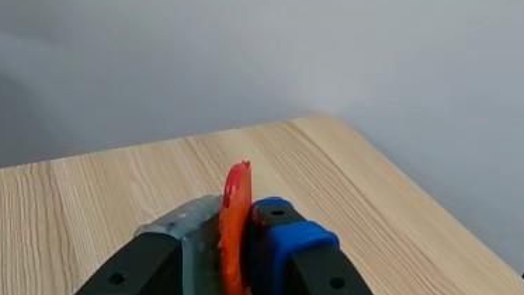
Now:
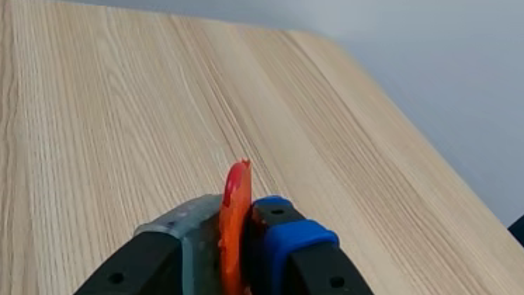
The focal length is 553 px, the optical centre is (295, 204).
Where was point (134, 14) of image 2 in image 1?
[155, 147]
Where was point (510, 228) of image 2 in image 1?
out of view
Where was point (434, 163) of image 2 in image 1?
[444, 224]
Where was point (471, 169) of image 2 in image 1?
[491, 201]
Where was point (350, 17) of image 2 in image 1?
[344, 95]
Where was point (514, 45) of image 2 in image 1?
[501, 86]
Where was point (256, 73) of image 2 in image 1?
[269, 176]
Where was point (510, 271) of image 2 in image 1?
out of view
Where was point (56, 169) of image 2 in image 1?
out of view
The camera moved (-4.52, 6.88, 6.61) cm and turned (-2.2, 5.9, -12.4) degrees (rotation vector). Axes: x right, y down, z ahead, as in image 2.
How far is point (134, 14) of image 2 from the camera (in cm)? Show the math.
Same point in image 1: (155, 147)
Lens distortion: small
With the camera's turn undone = (155, 147) rotated by (2.2, -5.9, 12.4) degrees = (111, 87)
Parallax in y = 87 − 14 = 73 px
Pixels from centre = 87 − 204 = -117 px
Depth = (focal length × move down − pixels from centre × move ahead) ÷ parallax = (553 × 6.88 − (-117) × 6.61) ÷ 73 = (3804.64 − (-773.37)) ÷ 73 = 4578.01 ÷ 73 = 62.7 cm
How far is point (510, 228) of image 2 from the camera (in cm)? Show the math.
Same point in image 1: out of view, so can't triangulate
Depth ≈ 51.7 cm
